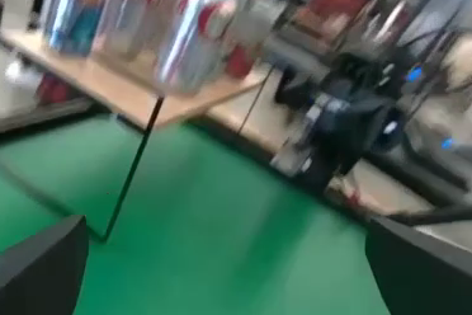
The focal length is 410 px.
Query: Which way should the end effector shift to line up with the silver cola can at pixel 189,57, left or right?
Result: left
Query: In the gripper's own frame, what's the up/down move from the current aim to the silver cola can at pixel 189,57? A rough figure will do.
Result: 1 centimeter up
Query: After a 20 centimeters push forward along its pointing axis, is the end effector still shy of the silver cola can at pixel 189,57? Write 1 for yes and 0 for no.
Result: 1
